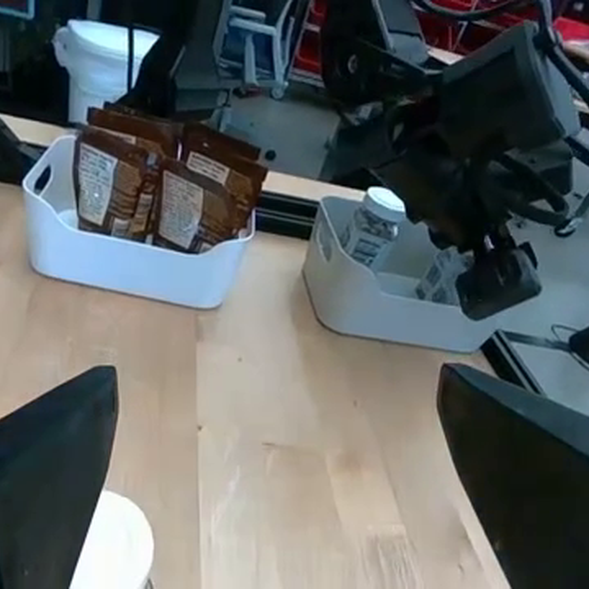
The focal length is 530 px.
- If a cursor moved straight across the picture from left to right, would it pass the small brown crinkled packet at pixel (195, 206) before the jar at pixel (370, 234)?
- yes
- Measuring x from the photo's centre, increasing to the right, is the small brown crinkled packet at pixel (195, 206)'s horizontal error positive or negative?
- negative
